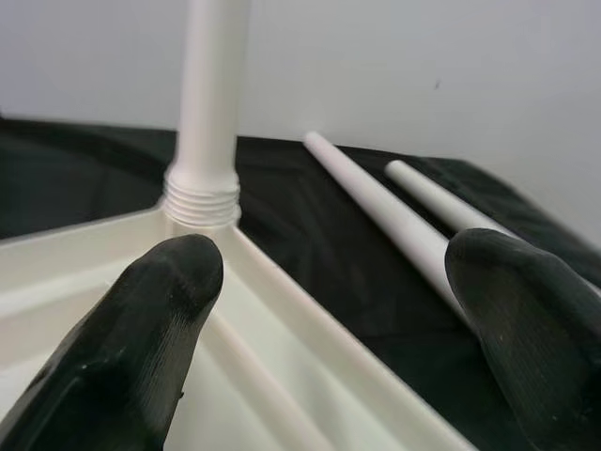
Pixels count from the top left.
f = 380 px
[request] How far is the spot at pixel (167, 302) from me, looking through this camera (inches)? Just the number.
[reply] 2.6
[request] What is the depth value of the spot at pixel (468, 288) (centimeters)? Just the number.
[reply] 9.0
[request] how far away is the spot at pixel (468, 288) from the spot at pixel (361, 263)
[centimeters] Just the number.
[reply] 26.6
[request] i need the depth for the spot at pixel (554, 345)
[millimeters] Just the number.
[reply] 63
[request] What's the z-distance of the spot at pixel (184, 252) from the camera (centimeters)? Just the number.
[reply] 8.3
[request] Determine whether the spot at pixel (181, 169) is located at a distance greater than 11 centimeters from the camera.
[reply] Yep
